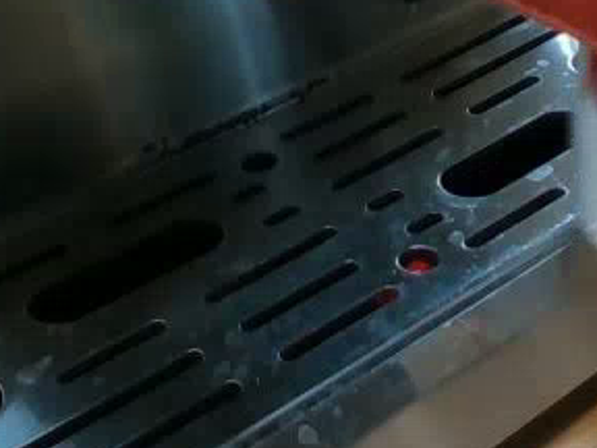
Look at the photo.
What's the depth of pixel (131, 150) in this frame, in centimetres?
I'd say 37.1 centimetres.
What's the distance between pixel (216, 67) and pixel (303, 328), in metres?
~0.108 metres
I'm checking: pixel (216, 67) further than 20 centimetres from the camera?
yep
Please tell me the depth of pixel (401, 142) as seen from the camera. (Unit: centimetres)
Its depth is about 37.1 centimetres.
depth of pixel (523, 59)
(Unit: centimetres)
Around 40.2 centimetres.
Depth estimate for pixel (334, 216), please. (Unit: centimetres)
Roughly 34.2 centimetres from the viewpoint.
